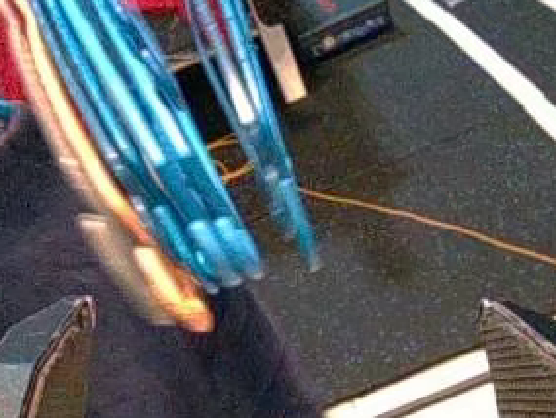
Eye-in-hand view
The estimated depth of pixel column 514, row 407 from the camera is 0.10 metres.
The camera is separated from pixel column 432, row 374 by 0.97 metres.
The depth offset of pixel column 412, row 350 relative to pixel column 537, row 417 is 0.91 metres.
The range from the camera to pixel column 398, row 211 is 1.20 metres.
Pixel column 387, row 200 sits 1.22 metres from the camera.
In this image, the depth of pixel column 500, row 223 is roughly 1.11 metres.
